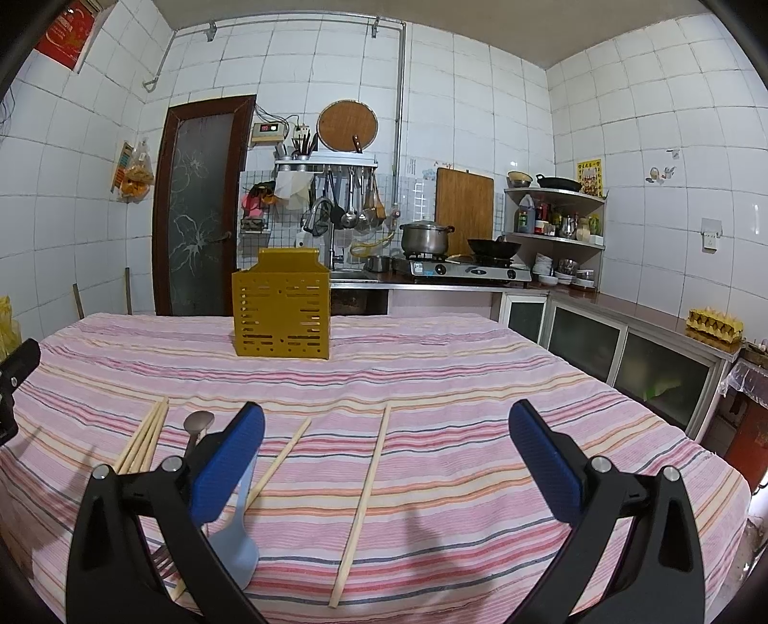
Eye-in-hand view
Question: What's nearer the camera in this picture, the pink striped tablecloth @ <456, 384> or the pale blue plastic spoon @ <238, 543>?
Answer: It looks like the pale blue plastic spoon is nearer.

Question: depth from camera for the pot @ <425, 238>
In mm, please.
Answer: Estimated at 1410 millimeters.

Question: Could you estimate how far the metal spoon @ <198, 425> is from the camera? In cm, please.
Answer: Maybe 23.8 centimeters.

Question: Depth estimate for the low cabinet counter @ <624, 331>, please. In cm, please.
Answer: That's 95.4 centimeters.

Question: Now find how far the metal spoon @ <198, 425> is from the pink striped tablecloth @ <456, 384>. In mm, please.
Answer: Around 304 millimeters.

